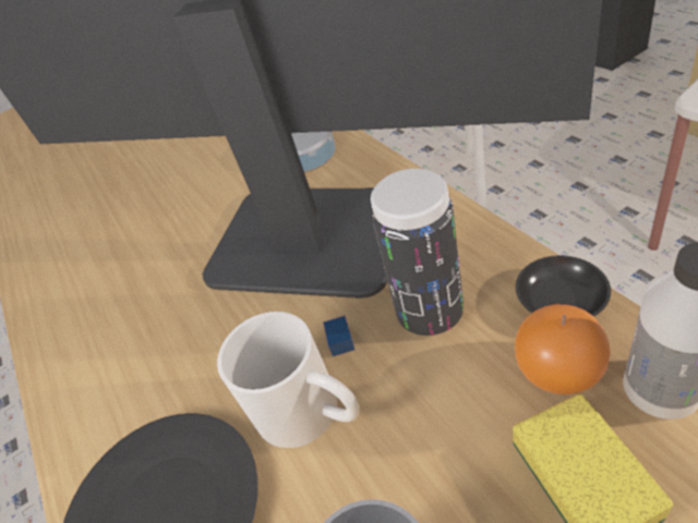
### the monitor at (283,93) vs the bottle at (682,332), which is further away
The monitor.

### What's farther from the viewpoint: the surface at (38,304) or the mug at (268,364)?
The surface at (38,304).

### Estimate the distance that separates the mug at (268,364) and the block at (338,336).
0.069 meters.

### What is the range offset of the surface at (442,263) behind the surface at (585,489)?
0.080 meters.

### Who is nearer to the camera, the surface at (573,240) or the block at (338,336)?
The block at (338,336).

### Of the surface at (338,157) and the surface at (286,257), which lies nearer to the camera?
The surface at (286,257).

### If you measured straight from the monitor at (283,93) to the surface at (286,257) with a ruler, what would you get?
0.190 meters.

